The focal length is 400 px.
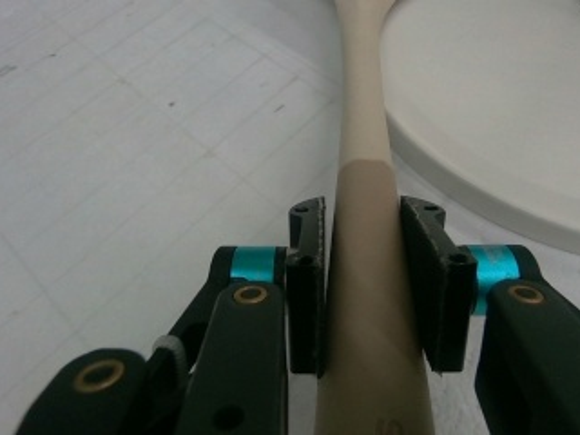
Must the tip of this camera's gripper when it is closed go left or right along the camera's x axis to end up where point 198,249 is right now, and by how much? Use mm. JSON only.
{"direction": "left", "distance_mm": 48}

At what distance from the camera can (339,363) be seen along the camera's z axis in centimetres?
7.2

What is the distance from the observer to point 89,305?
0.129m

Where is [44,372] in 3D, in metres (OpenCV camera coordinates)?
(-0.072, 0.046, 0.121)

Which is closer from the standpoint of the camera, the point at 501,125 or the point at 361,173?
the point at 361,173

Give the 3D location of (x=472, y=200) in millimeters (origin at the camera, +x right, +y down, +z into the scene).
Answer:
(58, -6, 122)

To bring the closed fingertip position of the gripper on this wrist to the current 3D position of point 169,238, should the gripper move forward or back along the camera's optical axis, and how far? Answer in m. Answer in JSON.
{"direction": "forward", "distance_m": 0.024}

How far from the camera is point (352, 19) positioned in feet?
0.483

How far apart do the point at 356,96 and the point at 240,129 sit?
52 mm

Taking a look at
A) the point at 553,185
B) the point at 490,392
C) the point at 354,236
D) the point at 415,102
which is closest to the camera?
the point at 490,392

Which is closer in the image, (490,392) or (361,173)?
(490,392)

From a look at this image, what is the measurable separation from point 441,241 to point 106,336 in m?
0.103

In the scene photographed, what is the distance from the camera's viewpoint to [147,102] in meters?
0.165

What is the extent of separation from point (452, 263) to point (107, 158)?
13.4 centimetres

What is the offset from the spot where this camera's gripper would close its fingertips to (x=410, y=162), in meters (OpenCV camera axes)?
(0.024, -0.026, 0.023)

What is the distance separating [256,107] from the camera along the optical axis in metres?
0.156

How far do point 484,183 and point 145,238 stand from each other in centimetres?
11.1

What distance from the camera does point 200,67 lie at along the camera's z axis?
0.559 feet

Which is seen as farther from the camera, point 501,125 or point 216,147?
point 216,147

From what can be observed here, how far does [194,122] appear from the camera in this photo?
0.157 meters

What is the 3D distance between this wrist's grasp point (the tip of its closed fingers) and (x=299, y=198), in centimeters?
3.1

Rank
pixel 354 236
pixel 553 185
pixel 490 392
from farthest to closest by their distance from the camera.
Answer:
pixel 553 185 > pixel 354 236 > pixel 490 392

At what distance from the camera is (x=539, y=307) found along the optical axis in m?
0.059

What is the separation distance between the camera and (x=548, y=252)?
115mm

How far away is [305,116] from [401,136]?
0.128 ft

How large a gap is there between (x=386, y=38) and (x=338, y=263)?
4.09 inches

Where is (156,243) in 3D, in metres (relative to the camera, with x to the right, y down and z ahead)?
(-0.044, 0.009, 0.135)
